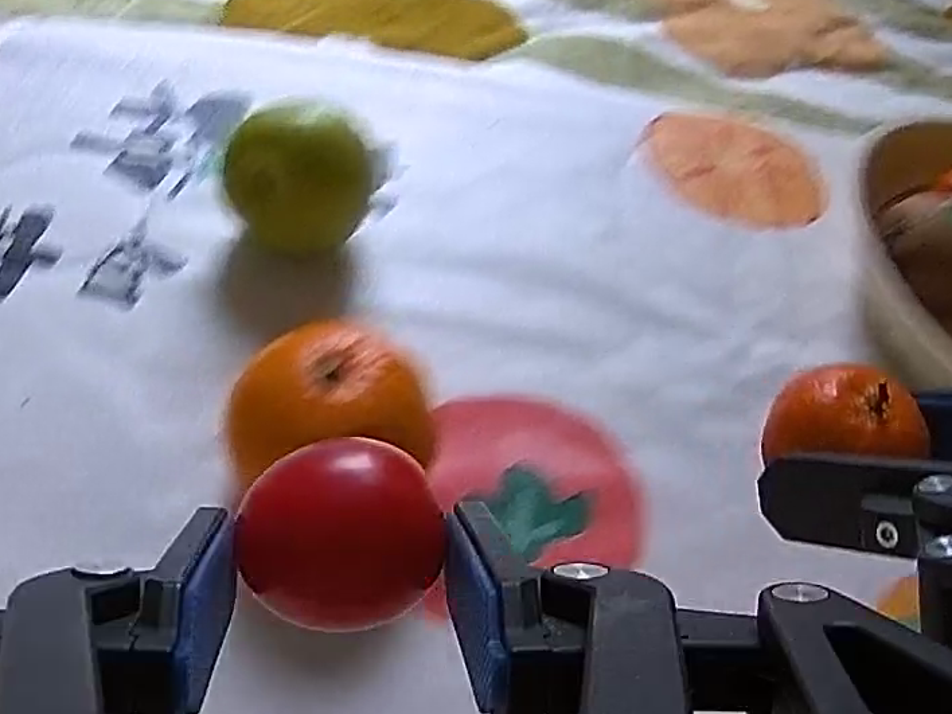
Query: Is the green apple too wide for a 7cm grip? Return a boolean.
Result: False
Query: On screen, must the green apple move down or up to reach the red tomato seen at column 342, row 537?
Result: Down.
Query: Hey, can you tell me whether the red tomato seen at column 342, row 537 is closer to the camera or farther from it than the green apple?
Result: Closer.
